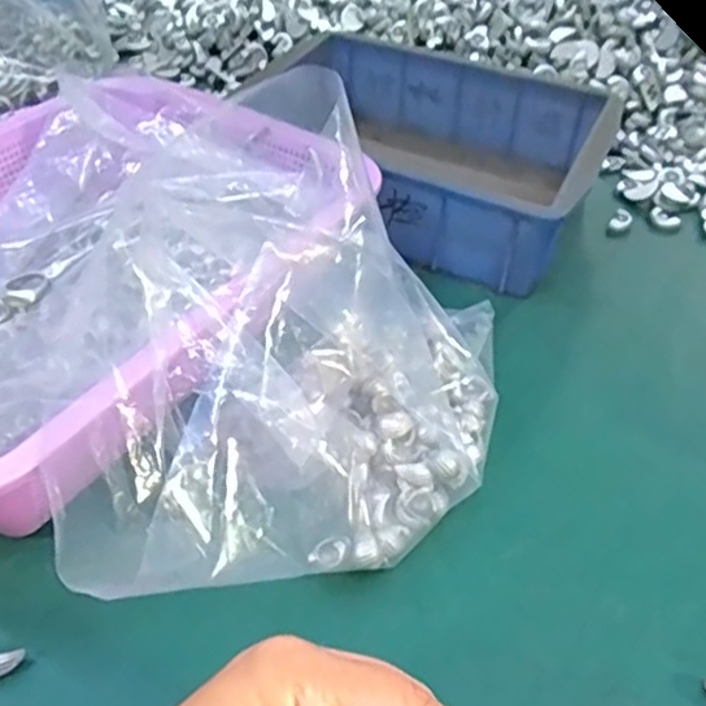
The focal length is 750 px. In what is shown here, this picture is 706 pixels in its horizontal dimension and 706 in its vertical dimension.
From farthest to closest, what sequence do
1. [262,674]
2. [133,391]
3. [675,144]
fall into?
1. [675,144]
2. [133,391]
3. [262,674]

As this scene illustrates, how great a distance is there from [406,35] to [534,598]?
1.645 feet

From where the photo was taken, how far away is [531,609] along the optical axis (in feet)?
1.07

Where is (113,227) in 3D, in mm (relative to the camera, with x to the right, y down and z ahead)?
(-134, -70, 421)

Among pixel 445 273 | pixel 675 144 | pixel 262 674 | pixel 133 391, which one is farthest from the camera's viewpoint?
pixel 675 144

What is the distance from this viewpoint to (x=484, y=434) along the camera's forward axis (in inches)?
15.32

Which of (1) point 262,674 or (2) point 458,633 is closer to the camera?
(1) point 262,674

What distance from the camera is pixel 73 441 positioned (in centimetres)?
28.4

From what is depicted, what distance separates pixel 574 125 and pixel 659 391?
0.22m

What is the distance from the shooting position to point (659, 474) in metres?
0.39

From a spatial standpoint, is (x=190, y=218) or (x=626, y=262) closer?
(x=190, y=218)

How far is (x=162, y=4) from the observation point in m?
0.76

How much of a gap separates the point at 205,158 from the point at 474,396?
202mm

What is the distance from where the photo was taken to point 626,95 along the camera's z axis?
621 mm

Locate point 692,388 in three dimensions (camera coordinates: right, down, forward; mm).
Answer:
(197, 21, 436)

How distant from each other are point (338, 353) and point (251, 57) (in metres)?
0.42

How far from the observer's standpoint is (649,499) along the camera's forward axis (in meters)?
0.38

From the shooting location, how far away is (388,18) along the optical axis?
26.33 inches

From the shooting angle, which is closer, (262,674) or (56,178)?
(262,674)

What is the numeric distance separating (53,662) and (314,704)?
156mm

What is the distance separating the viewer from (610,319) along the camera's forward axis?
1.555 feet

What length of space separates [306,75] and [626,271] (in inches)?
11.54

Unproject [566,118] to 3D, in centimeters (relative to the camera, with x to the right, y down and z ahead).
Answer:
(15.8, -17.3, 55.4)
